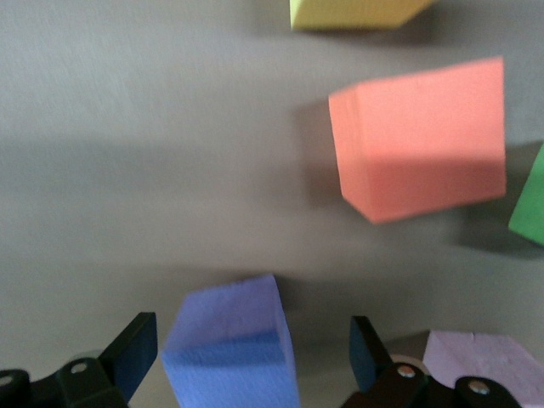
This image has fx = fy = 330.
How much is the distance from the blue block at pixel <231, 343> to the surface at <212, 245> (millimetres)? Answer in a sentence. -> distance from the blue block at pixel <231, 343> to the surface at <212, 245> is roughly 66 mm
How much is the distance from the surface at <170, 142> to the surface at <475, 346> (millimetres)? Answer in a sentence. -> distance from the surface at <170, 142> to the surface at <475, 346> is roughly 237 mm
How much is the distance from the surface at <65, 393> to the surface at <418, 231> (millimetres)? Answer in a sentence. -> distance from the surface at <65, 393> to the surface at <418, 231> is roughly 198 mm
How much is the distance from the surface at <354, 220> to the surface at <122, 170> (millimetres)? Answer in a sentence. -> distance from the surface at <354, 220> to the surface at <122, 170> is roughly 144 mm
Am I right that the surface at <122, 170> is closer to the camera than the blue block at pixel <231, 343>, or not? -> no
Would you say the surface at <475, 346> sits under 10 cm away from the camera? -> no
